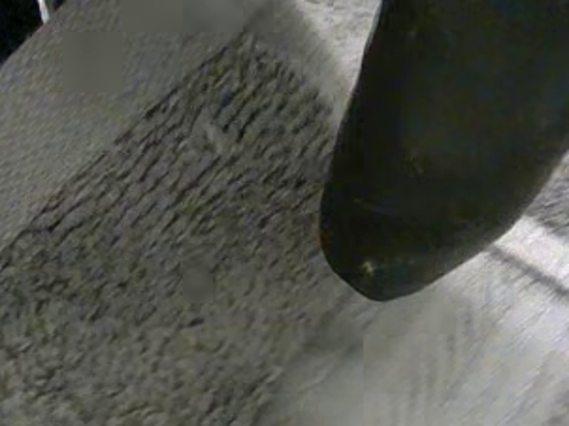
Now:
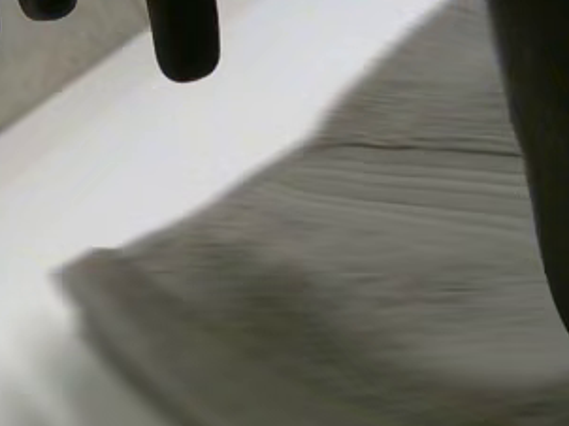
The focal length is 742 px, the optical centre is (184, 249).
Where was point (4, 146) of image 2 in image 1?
out of view
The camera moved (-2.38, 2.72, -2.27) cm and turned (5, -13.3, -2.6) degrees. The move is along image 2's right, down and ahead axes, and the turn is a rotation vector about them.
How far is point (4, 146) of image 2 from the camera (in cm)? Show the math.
Same point in image 1: out of view, so can't triangulate
Depth by eye ≈ 57.7 cm
